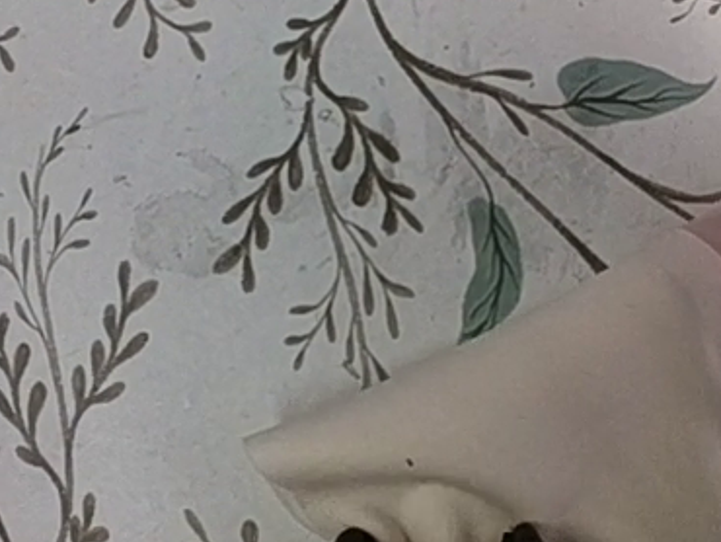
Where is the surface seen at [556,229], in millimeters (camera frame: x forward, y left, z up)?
(109, -33, 7)

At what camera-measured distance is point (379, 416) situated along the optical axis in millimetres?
102

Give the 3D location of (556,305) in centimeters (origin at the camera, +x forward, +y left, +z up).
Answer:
(10.5, -3.2, -0.6)

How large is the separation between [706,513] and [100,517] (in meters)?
0.101

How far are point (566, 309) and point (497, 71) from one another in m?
0.045

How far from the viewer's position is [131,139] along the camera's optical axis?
4.60 inches

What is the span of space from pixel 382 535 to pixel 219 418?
0.106 feet

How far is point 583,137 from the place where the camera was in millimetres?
112

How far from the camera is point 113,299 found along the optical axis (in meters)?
0.111

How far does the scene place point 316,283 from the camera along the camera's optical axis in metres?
0.110

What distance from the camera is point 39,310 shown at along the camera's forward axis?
11.2 centimetres

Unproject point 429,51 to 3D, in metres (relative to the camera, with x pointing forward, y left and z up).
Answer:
(0.117, -0.012, 0.040)

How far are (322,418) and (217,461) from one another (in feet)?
0.064

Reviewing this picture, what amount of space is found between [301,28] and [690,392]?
95 mm

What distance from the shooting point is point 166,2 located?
4.82 inches

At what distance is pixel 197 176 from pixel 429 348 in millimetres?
50

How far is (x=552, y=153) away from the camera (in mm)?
112

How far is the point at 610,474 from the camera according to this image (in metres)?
0.098
